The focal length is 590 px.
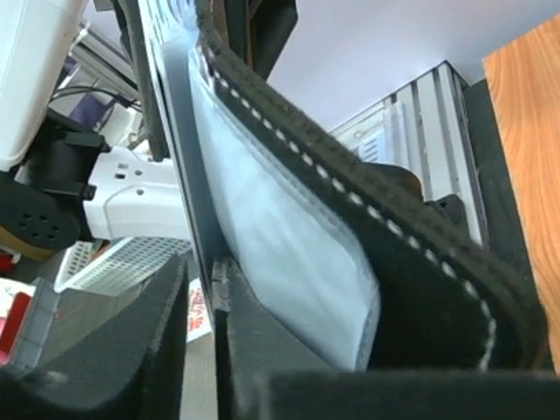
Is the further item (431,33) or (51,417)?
(431,33)

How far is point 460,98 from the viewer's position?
2.269 ft

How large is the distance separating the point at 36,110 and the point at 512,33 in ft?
1.756

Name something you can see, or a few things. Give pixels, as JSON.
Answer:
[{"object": "stitched black cover", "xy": [399, 244]}]

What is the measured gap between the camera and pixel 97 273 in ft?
3.081

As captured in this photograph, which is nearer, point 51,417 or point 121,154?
point 51,417

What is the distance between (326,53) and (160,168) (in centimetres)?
34.2

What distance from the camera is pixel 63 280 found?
97.9 centimetres

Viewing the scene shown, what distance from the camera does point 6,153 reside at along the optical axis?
40.3 cm

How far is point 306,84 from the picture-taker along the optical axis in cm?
75.8

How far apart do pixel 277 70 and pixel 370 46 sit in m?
0.118

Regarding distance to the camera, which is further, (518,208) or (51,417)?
(518,208)

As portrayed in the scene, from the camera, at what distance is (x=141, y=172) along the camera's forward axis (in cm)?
45.6

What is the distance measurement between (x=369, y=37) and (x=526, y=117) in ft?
0.686

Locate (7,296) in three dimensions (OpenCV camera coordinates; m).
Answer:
(-1.690, 0.538, 3.543)

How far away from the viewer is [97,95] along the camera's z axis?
29.60 inches

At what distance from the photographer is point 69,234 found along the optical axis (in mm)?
450

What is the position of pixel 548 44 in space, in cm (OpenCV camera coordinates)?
(26.9, -16.7, 61.5)
